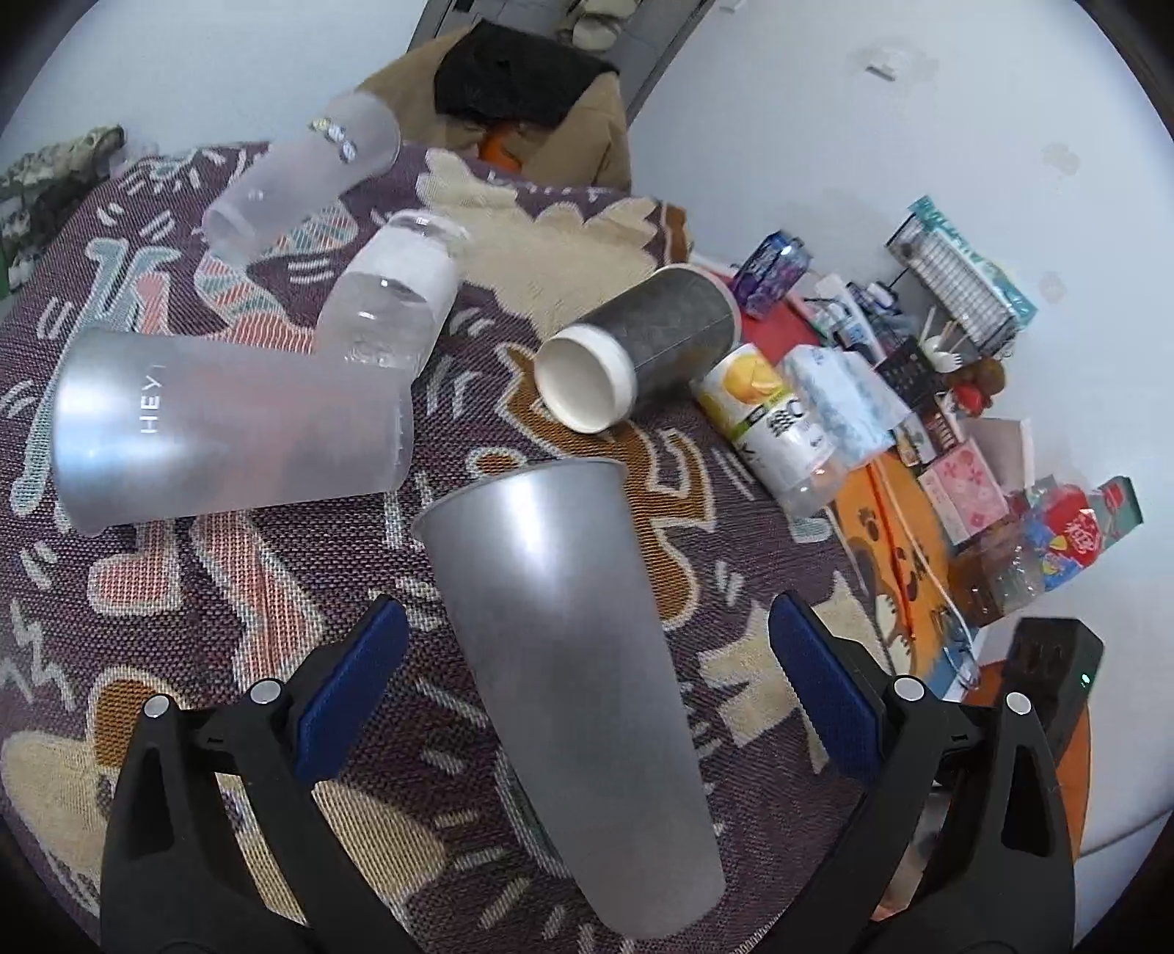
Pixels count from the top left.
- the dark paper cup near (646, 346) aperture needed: 2.5 inches.
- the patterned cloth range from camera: 5.5 inches.
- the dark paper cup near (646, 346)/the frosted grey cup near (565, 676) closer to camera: The frosted grey cup.
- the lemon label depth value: 11.8 inches.
